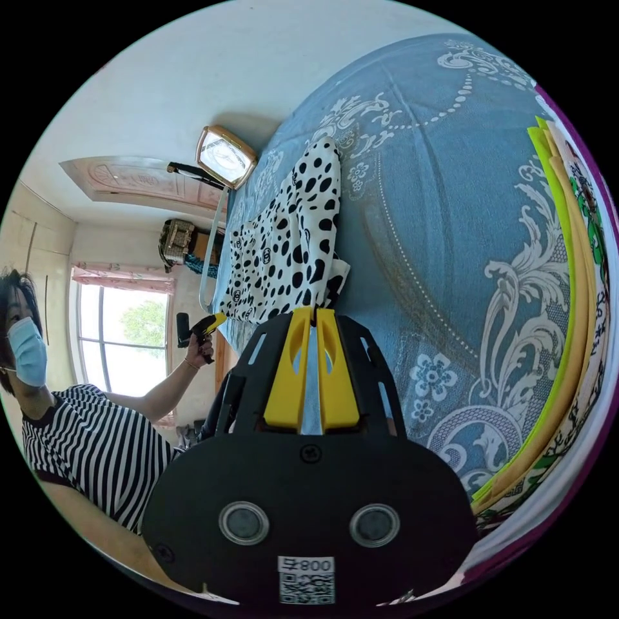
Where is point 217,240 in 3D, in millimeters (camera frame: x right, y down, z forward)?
(-1394, -1097, 2313)

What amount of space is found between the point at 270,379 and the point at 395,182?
0.785 feet

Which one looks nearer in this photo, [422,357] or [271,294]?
[422,357]

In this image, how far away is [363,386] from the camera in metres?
0.070

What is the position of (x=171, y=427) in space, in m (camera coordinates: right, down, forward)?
(-3.065, 2.439, 2.728)

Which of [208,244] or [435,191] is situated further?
[208,244]

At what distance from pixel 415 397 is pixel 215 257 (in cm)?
289.5

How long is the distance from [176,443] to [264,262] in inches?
185.68

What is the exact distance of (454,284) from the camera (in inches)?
4.81

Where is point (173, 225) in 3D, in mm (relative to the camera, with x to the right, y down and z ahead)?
(-1850, -1179, 1804)

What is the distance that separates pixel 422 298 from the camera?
0.146m

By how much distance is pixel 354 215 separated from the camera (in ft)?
0.721

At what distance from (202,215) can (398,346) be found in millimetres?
2545

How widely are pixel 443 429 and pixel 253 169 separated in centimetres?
118.8

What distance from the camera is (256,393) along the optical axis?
0.219 ft

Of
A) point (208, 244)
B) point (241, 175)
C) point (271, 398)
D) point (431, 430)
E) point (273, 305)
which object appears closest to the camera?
point (271, 398)

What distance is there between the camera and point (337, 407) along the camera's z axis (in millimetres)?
64

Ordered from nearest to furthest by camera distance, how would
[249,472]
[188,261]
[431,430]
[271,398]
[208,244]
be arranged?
1. [249,472]
2. [271,398]
3. [431,430]
4. [208,244]
5. [188,261]

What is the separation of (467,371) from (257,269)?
1.609 feet

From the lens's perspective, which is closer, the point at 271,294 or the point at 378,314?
the point at 378,314

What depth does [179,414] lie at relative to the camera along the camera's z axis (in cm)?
295.1

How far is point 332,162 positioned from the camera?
0.247 metres

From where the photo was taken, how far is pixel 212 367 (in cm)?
327.1
